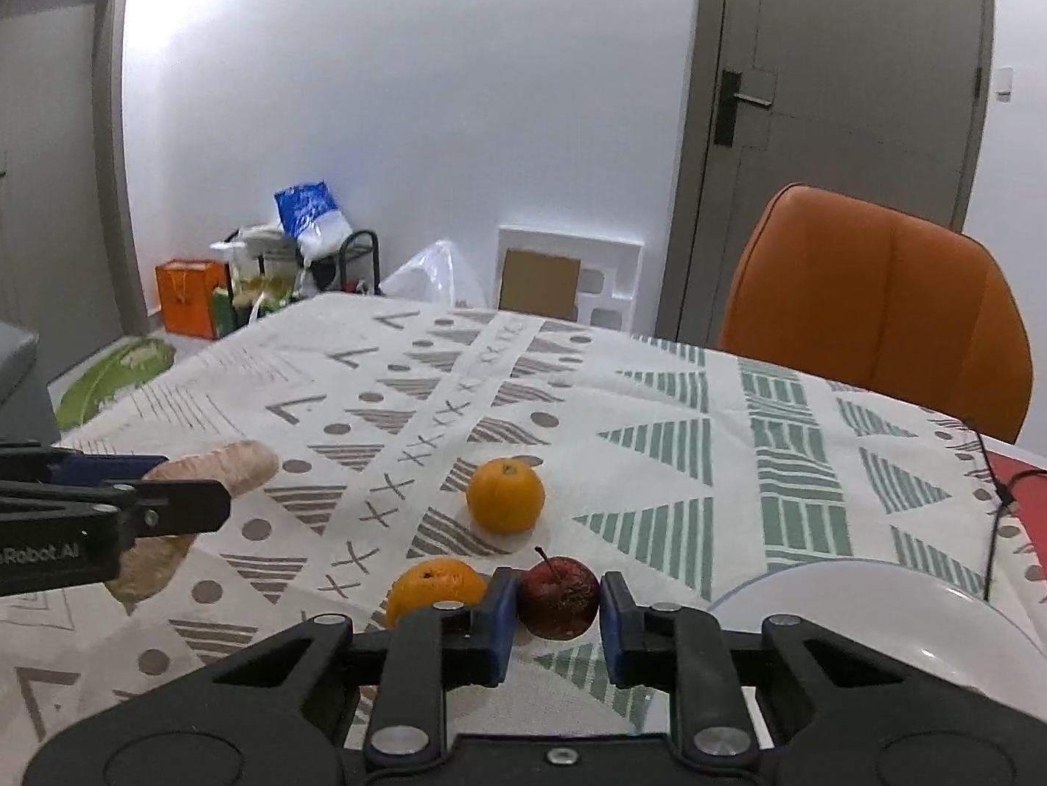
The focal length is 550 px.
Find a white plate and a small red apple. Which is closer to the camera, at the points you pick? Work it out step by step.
White plate: at (905, 614), depth ≈ 20.3 cm
Small red apple: at (557, 590), depth ≈ 12.8 cm
Compare the depths: 12.8 < 20.3
Closer to the camera: small red apple
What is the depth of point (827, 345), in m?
0.640
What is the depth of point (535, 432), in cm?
34.4
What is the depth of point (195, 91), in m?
1.553
